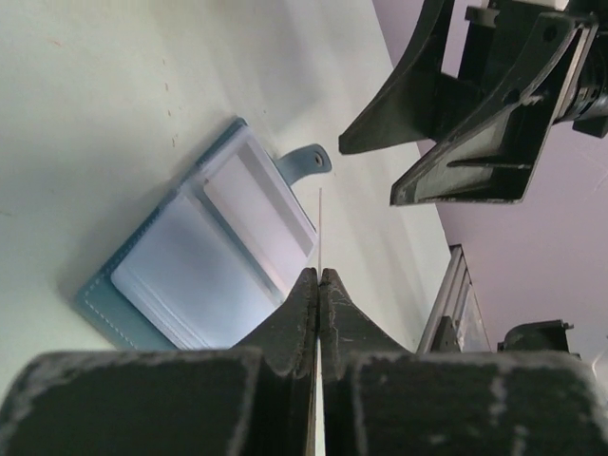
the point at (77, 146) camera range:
177mm
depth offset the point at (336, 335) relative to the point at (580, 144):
-509mm
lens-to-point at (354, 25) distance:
506mm
